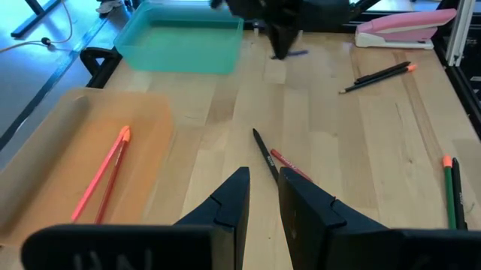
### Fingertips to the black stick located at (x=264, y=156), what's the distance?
Around 0.291 m to the black stick located at (x=264, y=156).

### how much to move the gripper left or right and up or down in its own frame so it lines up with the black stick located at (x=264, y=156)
The sideways and vertical offset from the gripper's axis to the black stick located at (x=264, y=156) is 0.025 m to the right and 0.110 m down.

